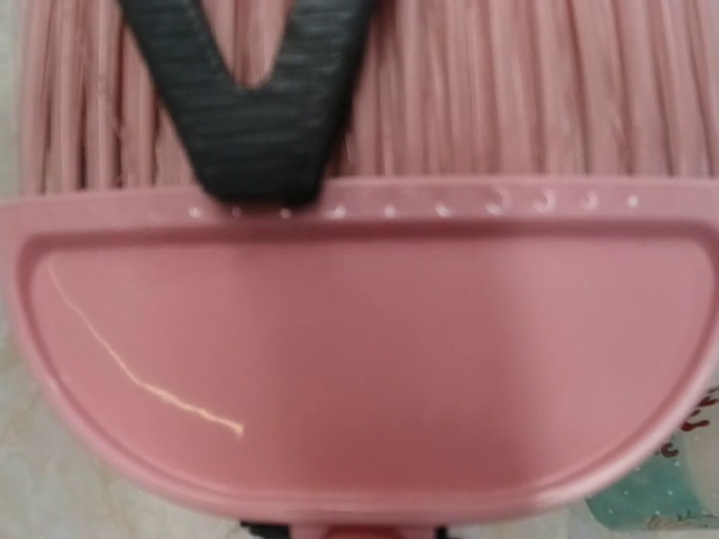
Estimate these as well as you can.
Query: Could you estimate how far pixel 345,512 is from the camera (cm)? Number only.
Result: 8.0
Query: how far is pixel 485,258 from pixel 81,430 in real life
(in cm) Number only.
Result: 6.7
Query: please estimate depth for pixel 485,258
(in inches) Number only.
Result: 3.1
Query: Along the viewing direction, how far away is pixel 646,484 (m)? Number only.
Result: 0.311
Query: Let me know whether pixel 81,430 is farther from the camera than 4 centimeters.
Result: Yes
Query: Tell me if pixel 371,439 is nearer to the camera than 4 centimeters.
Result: No
